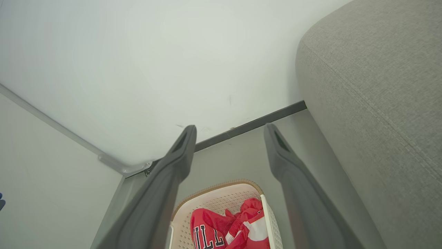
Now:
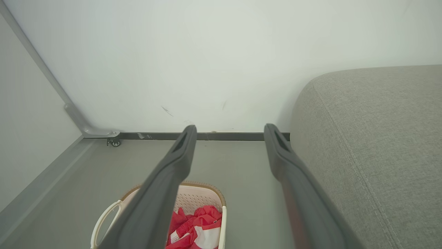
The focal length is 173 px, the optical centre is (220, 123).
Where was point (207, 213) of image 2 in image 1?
[249, 206]
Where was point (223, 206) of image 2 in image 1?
[261, 195]
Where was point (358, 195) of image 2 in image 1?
[384, 137]
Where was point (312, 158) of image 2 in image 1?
[329, 116]
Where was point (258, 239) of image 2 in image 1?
hidden
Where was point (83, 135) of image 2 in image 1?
[124, 175]
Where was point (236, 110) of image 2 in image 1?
[243, 99]
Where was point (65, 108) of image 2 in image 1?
[100, 159]
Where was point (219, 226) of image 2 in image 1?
[263, 215]
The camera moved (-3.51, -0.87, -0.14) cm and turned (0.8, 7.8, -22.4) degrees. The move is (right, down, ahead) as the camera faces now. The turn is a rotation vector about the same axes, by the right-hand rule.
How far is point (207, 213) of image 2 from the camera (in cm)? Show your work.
Same point in image 1: (249, 206)
Lens distortion: small
Without the rotation = (249, 206) rotated by (-0.8, -7.8, 22.4) degrees = (192, 209)
Parallax in x = 192 - 207 = -15 px
Pixels from centre = 192 - 220 = -28 px
Depth = (focal length · move right - pixels from centre · move ahead) / parallax = (173 · (-3.51) - (-28) · (-0.14)) / (-15) = (-607.23 - 3.92) / (-15) = -611.15 / (-15) = 40.7 cm
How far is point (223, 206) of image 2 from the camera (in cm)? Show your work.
Same point in image 1: (261, 195)
Lens distortion: small
Without the rotation = (261, 195) rotated by (-0.8, -7.8, 22.4) degrees = (207, 203)
Parallax in x = 207 - 223 = -16 px
Pixels from centre = 207 - 220 = -13 px
Depth = (focal length · move right - pixels from centre · move ahead) / parallax = (173 · (-3.51) - (-13) · (-0.14)) / (-16) = (-607.23 - 1.82) / (-16) = -609.05 / (-16) = 38.1 cm
